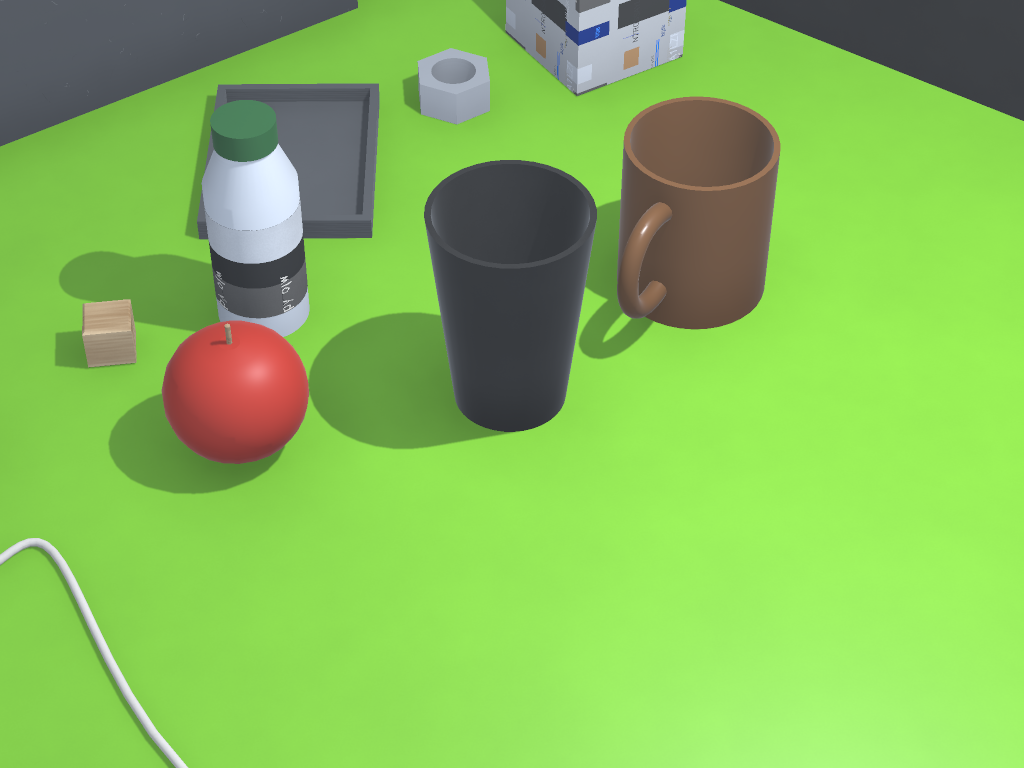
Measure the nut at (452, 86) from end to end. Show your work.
Physical span ≈ 3.8 cm
Opposite edges: (419, 86), (489, 86)
Span in pixels = 489 - 419 = 70 px
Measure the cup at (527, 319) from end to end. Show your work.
Physical span ≈ 12.4 cm
Opposite edges: (501, 160), (545, 422)
Span in pixels = sqrt((545 - 501)^2 + (422 - 160)^2) = 266 px
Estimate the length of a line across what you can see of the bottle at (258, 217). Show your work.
Physical span ≈ 4.4 cm
Opposite edges: (206, 223), (300, 214)
Span in pixels = sqrt((300 - 206)^2 + (223 - 214)^2) = 94 px
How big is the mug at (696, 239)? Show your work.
Physical span ≈ 11.3 cm
Opposite edges: (692, 328), (704, 97)
Span in pixels = sqrt((704 - 692)^2 + (328 - 97)^2) = 231 px
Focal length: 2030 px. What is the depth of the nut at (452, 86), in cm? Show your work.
Distance = focal length * physical span / span in pixels = 2030 * 3.8 / 70 = 110.2 cm
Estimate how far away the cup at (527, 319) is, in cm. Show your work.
Distance = focal length * physical span / span in pixels = 2030 * 12.4 / 266 = 94.6 cm
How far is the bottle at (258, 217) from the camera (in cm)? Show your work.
Distance = focal length * physical span / span in pixels = 2030 * 4.4 / 94 = 95.0 cm
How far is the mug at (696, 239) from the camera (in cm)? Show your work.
Distance = focal length * physical span / span in pixels = 2030 * 11.3 / 231 = 99.3 cm
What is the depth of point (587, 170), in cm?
108.9
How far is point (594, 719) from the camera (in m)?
0.826
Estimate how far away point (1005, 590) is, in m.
0.876
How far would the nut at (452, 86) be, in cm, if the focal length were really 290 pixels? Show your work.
Distance = focal length * physical span / span in pixels = 290 * 3.8 / 70 = 15.7 cm
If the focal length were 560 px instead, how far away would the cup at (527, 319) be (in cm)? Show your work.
Distance = focal length * physical span / span in pixels = 560 * 12.4 / 266 = 26.1 cm
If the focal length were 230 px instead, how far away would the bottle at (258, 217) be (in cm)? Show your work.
Distance = focal length * physical span / span in pixels = 230 * 4.4 / 94 = 10.8 cm
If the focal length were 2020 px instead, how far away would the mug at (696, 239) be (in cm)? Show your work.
Distance = focal length * physical span / span in pixels = 2020 * 11.3 / 231 = 98.8 cm
